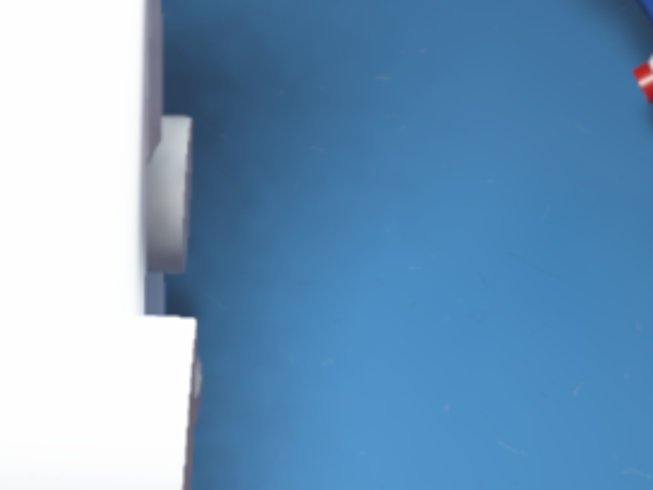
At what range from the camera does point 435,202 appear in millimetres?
937

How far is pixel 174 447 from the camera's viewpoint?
292mm

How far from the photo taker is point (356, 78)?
1.027 metres

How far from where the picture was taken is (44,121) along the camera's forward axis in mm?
324

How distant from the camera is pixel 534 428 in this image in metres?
0.806

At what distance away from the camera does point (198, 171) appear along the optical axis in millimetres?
937
